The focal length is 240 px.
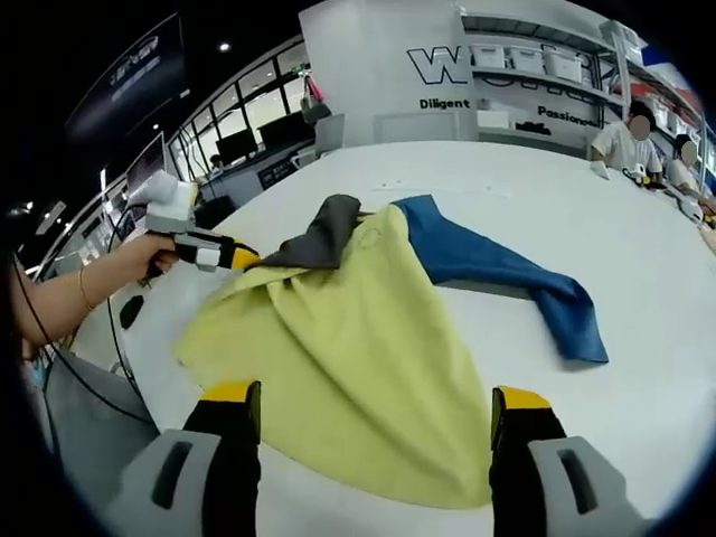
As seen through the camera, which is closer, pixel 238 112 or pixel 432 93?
pixel 432 93

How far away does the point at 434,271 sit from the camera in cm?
24.0

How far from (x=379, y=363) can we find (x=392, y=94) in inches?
108.73

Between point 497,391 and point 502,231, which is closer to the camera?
point 497,391

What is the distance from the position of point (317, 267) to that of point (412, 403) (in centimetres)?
18.7

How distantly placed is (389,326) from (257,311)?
0.159m

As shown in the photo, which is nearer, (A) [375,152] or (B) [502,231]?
(B) [502,231]

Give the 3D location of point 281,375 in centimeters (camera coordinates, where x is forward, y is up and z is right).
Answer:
(19.0, -8.6, -8.1)

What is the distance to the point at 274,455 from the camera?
0.134m

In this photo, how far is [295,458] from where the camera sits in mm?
132

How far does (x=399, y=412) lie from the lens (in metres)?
0.150

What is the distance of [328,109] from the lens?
2.070 meters

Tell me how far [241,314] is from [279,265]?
0.261 feet

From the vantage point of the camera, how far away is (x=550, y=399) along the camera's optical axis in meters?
0.124

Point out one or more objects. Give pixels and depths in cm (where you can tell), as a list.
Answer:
- white table (627, 256)
- blue sleeve (503, 274): 20.9 cm

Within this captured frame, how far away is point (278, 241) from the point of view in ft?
1.294

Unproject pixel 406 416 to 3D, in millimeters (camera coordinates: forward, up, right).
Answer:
(146, -97, 25)

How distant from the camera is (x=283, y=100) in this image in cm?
270.5
